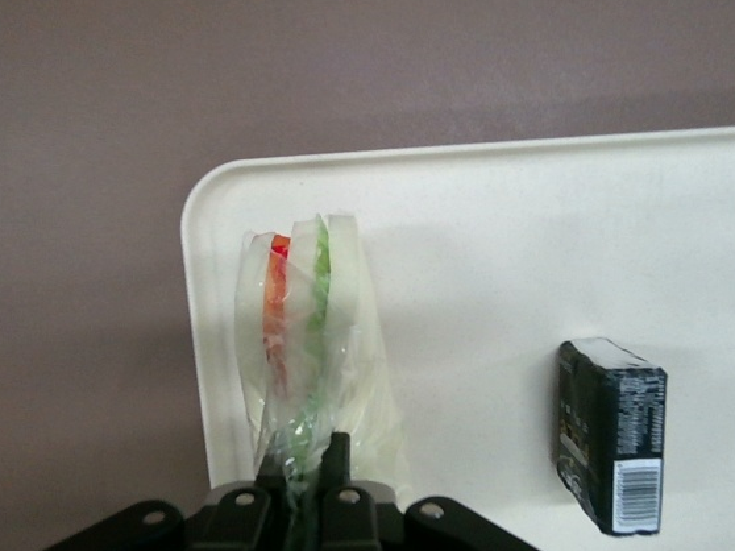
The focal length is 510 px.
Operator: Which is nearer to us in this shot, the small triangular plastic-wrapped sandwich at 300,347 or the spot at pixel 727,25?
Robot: The small triangular plastic-wrapped sandwich at 300,347.
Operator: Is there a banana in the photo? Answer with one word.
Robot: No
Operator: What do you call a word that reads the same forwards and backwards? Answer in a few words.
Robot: A palindrome
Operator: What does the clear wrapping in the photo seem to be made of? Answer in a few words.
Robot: Thin, see-through plastic
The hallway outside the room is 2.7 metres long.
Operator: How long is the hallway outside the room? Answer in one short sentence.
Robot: The hallway is 2.7 metres long.
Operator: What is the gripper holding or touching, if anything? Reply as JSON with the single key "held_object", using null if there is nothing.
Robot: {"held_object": "sandwich in clear plastic wrap"}
